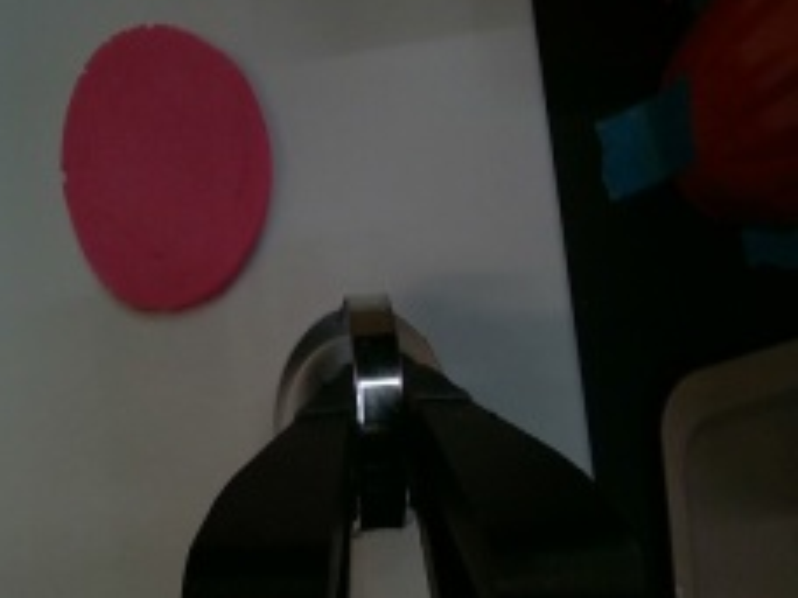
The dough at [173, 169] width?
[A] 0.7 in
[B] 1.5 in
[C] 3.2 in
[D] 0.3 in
[C]
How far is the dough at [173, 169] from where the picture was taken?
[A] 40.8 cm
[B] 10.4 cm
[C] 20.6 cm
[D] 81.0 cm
[C]
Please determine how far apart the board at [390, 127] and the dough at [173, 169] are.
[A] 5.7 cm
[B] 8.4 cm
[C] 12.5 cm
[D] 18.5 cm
[B]
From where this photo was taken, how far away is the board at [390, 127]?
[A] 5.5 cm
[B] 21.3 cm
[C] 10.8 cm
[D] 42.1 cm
[B]
